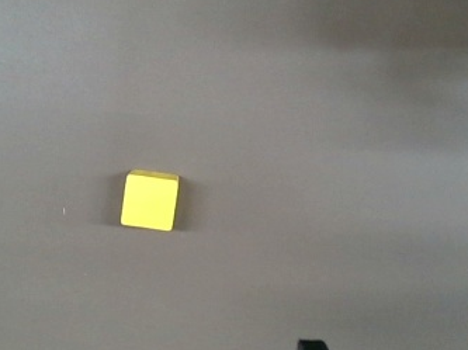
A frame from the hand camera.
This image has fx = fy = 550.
Operator: Looking at the small bright yellow cube, how wide is it in m? Digits only.
Robot: 0.051
Operator: Quick one: depth of the small bright yellow cube in m? Digits only.
Robot: 0.521
